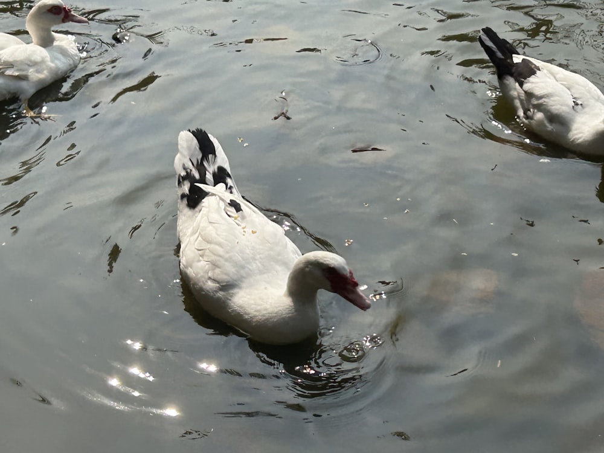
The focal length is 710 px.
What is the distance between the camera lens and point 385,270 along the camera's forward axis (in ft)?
17.3

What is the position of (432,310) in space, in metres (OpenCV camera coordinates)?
(0.90, 0.58, 4.91)

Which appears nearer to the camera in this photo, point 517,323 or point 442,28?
point 517,323

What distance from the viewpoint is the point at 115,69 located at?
7922 mm

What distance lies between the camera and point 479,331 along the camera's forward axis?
4.73 m

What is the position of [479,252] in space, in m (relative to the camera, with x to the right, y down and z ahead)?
(1.35, 0.20, 5.38)

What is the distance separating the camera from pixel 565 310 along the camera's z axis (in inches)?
192

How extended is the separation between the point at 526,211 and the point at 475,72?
251 centimetres

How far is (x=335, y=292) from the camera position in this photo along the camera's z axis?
4414 mm

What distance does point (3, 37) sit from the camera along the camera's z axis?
7.79 meters

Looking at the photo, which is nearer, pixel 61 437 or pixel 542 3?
pixel 61 437

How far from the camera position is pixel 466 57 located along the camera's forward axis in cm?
798

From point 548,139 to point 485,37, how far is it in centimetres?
147

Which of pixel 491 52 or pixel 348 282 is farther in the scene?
pixel 491 52

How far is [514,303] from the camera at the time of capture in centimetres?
495

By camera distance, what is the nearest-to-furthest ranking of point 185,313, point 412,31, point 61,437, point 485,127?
point 61,437 < point 185,313 < point 485,127 < point 412,31

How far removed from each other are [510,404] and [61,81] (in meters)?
5.91

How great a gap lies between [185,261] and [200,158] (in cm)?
96

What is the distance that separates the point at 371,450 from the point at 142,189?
10.6 ft

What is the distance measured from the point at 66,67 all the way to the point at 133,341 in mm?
4225

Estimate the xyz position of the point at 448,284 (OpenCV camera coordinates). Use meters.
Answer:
(1.06, 0.42, 5.12)

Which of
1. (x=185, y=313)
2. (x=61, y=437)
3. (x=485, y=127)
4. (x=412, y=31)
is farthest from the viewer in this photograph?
(x=412, y=31)

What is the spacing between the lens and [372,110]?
282 inches
